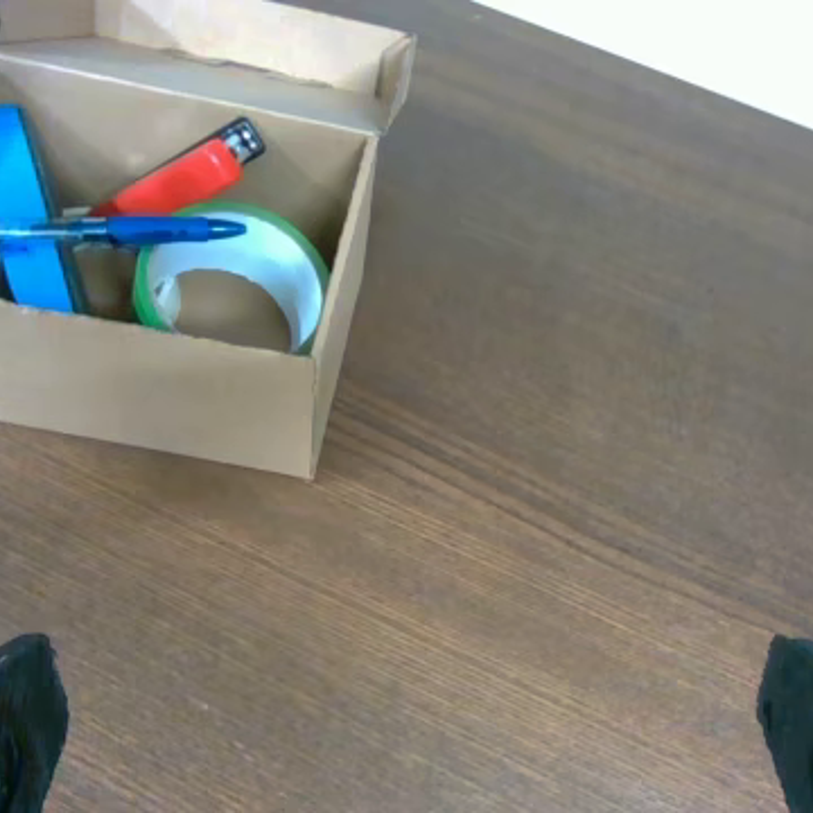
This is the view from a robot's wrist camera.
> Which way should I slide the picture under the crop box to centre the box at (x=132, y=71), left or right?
Right.
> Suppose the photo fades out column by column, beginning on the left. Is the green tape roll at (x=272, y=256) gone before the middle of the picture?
Yes.
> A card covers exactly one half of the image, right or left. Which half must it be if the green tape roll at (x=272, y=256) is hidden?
Left.
